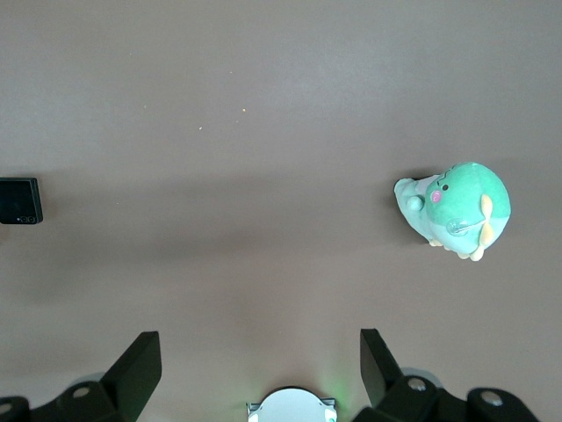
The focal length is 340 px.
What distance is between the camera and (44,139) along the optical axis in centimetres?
58.5

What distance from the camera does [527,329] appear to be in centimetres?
66.7

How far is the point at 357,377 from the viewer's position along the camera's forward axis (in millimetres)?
700

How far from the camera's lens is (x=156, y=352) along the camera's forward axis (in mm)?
147

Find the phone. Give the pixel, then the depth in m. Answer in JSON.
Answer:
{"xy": [19, 200], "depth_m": 0.599}

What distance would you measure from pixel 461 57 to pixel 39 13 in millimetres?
676

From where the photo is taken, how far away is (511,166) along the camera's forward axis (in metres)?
0.59

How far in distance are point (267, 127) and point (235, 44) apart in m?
0.14

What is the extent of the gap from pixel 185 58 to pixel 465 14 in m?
0.45

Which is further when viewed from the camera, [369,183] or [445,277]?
[445,277]

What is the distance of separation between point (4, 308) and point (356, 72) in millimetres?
801

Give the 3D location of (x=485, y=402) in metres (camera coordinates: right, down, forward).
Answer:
(0.056, 0.053, 0.094)

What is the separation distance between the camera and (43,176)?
0.60 m

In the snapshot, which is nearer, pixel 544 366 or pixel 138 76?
pixel 138 76

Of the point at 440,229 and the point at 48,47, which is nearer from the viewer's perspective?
the point at 440,229

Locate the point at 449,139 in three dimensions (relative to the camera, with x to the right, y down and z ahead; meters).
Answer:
(0.283, -0.124, 0.576)

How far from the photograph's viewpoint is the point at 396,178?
0.59 meters

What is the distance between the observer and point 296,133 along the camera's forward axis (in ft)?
1.89
